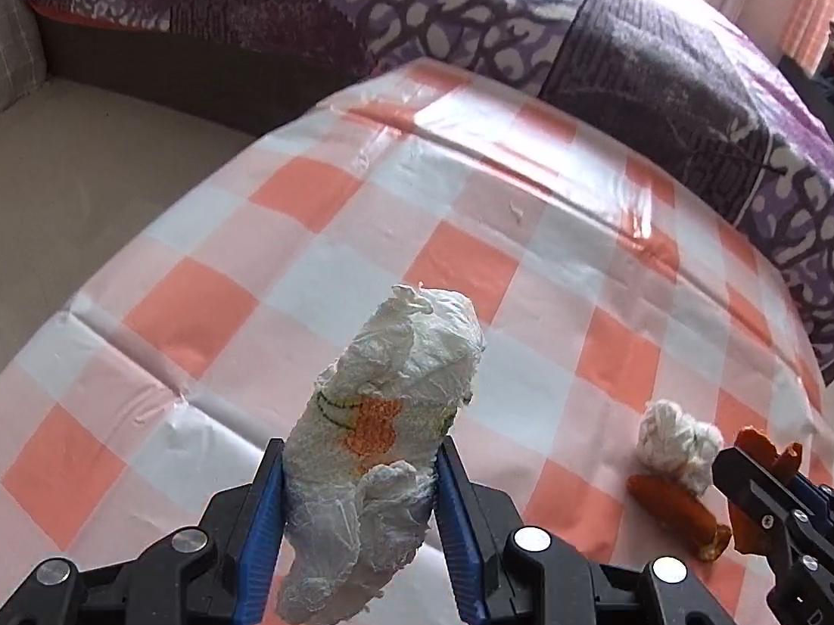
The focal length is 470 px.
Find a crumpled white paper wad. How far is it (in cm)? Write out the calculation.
Location: (386, 413)
Opposite edges: (292, 430), (434, 477)
Span in the image = sqrt((434 - 292)^2 + (477 - 430)^2) = 150 px
Actual span: about 3.3 cm
Depth = focal length * actual span / span in the image = 470 * 3.3 / 150 = 10.3 cm
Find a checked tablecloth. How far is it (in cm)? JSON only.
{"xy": [234, 307], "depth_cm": 23.9}
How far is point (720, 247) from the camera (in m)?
0.321
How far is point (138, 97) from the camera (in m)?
0.766
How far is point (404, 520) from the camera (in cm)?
9.4
